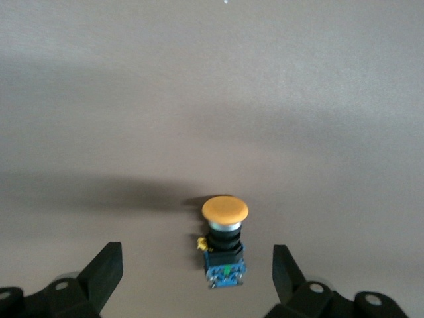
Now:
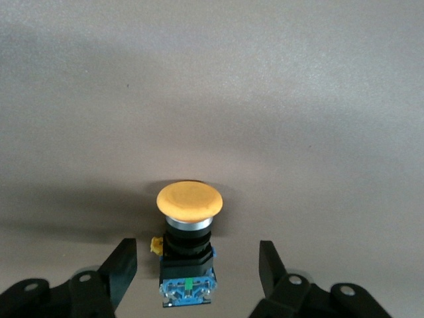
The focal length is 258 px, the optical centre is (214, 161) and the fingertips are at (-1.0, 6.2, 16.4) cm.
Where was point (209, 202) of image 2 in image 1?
[239, 210]
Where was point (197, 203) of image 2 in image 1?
[231, 211]
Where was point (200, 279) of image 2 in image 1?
[235, 266]
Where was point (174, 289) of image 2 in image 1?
[216, 274]
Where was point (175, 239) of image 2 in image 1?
[216, 237]
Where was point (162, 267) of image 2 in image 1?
[207, 258]
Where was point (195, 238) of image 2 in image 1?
[229, 236]
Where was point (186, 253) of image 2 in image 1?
[225, 247]
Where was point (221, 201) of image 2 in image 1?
[247, 209]
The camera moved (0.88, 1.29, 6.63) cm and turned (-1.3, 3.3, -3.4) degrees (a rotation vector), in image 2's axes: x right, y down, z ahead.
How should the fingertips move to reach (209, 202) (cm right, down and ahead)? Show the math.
Same point in image 1: (239, 210)
Lens distortion: small
With the camera's turn undone = (239, 210) rotated by (1.3, -3.3, 3.4) degrees = (221, 205)
Disparity in x = 221 - 209 = 12 px
Pixels from centre = 221 - 214 = 7 px
Depth = (focal length * move right - pixels from centre * move ahead) / disparity = (258 * 0.88 - 7 * 6.63) / 12 = (227.04 - 46.41) / 12 = 180.63 / 12 = 15.1 cm
Right of the camera = (x - centre x) * depth / focal length = (209 - 214) * 15.1 / 258 = -0.3 cm
Down from the camera = (y - centre y) * depth / focal length = (202 - 161) * 15.1 / 258 = 2.4 cm
Offset = (right, down, depth) - fingertips = (-0.3, 2.4, 15.1) - (-1.0, 6.2, 16.4) = (0.7, -3.8, -1.3) cm
Would the fingertips close on that exact spot? no
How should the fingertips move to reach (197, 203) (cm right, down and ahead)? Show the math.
Same point in image 1: (231, 211)
Lens distortion: small
With the camera's turn undone = (231, 211) rotated by (1.3, -3.3, 3.4) degrees = (213, 205)
Disparity in x = 213 - 197 = 16 px
Pixels from centre = 213 - 214 = -1 px
Depth = (focal length * move right - pixels from centre * move ahead) / disparity = (258 * 0.88 - (-1) * 6.63) / 16 = (227.04 - (-6.63)) / 16 = 233.67 / 16 = 14.6 cm
Right of the camera = (x - centre x) * depth / focal length = (197 - 214) * 14.6 / 258 = -1.0 cm
Down from the camera = (y - centre y) * depth / focal length = (203 - 161) * 14.6 / 258 = 2.4 cm
Offset = (right, down, depth) - fingertips = (-1.0, 2.4, 14.6) - (-1.0, 6.2, 16.4) = (0.0, -3.8, -1.8) cm
Would the fingertips close on that exact spot? no
